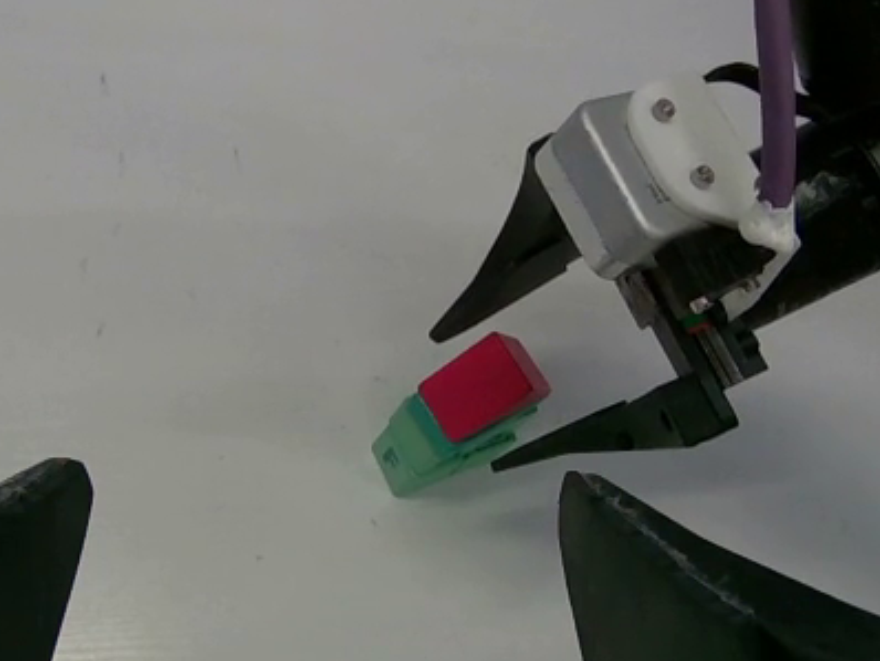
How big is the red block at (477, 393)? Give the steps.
True size: about 4.6 cm
Edges: (438, 419), (530, 358)
Apparent size = sqrt((530 - 438)^2 + (419 - 358)^2) = 110 px
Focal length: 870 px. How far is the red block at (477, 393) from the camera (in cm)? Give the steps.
Distance from the camera = focal length * true size / apparent size = 870 * 4.6 / 110 = 36.4 cm
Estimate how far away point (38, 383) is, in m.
0.407
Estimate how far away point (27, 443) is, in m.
0.394
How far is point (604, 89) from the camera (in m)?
0.598
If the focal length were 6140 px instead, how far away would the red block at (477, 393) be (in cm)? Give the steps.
Distance from the camera = focal length * true size / apparent size = 6140 * 4.6 / 110 = 256.8 cm
